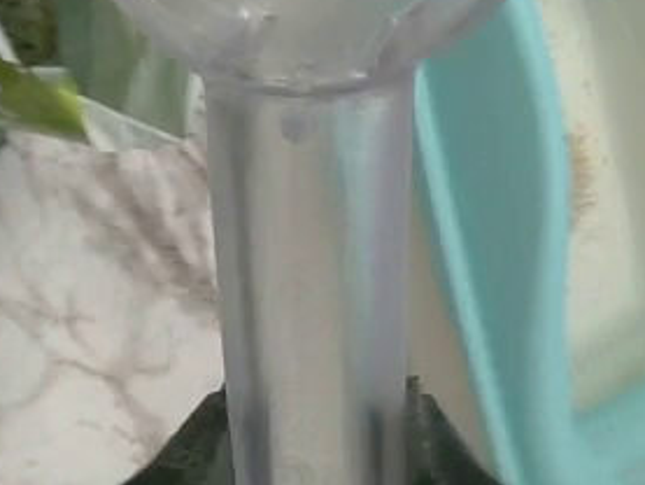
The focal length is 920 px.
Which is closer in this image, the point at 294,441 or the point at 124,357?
the point at 294,441

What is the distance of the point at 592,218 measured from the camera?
741 mm

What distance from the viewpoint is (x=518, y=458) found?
52.6cm

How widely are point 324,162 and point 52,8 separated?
12.49 inches

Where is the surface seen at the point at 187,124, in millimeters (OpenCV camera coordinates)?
(-39, -34, 270)

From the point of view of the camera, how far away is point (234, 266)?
12.0 centimetres

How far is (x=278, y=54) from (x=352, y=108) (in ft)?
0.035

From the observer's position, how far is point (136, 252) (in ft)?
1.651

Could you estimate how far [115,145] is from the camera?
0.261 meters

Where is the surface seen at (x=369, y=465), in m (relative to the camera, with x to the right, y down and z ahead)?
(0.007, 0.031, 0.126)

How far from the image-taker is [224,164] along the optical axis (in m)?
0.115

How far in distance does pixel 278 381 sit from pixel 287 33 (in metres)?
0.045

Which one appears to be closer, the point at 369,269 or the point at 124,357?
the point at 369,269

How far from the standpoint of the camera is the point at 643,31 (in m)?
0.727

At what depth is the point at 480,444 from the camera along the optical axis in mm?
535

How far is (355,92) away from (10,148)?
0.396 m

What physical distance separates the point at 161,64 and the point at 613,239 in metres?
0.558

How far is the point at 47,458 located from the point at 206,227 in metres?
0.154

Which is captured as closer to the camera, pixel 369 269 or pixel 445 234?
pixel 369 269

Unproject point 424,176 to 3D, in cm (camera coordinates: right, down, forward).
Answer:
(5.8, -3.7, 51.3)

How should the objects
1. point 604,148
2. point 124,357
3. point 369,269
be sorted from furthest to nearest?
point 604,148
point 124,357
point 369,269

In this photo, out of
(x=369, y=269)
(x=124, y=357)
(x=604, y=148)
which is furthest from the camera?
(x=604, y=148)

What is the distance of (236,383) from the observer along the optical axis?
0.411 feet
